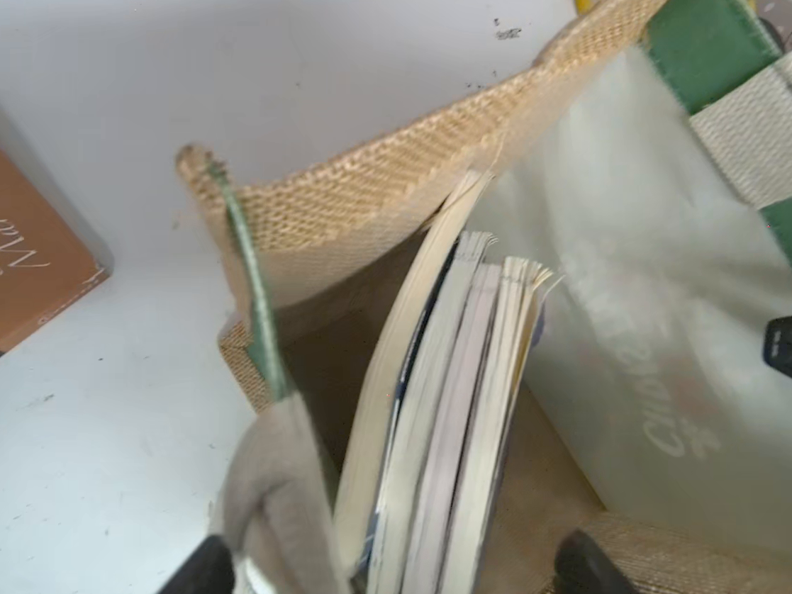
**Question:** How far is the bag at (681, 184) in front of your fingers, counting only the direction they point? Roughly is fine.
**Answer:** 13 cm

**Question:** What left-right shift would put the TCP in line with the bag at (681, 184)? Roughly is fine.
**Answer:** 12 cm right

